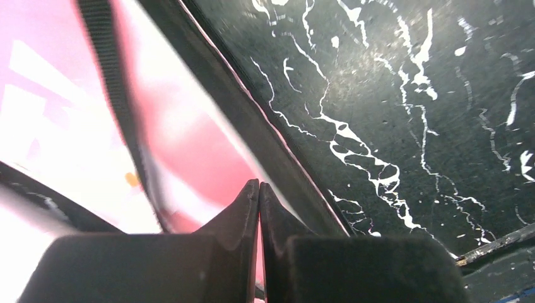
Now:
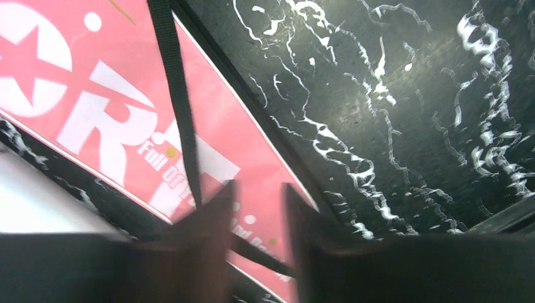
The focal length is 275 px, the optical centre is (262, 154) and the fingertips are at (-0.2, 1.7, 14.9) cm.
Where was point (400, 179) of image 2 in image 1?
[428, 186]
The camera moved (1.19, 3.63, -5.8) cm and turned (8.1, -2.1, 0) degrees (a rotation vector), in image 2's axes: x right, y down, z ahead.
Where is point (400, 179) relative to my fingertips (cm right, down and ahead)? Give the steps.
Match in image 1: (428, 186)
Lens distortion: small
Without the rotation = (428, 186) rotated by (-8.1, 2.1, 0) degrees = (447, 228)
Disparity in y = 228 − 179 = 49 px
Pixels from centre = 228 − 154 = 74 px
Depth = (focal length × move down − pixels from centre × move ahead) ÷ disparity = (275 × 3.63 − 74 × (-5.8)) ÷ 49 = (998.25 − (-429.2)) ÷ 49 = 1427.45 ÷ 49 = 29.1 cm
Right of the camera ≈ 14.7 cm
Down from the camera ≈ 2.7 cm
Offset = (right, down, depth) − fingertips = (14.7, 2.7, 29.1) − (-0.2, 1.7, 14.9) = (14.9, 1.0, 14.2) cm
Between the fingers? no
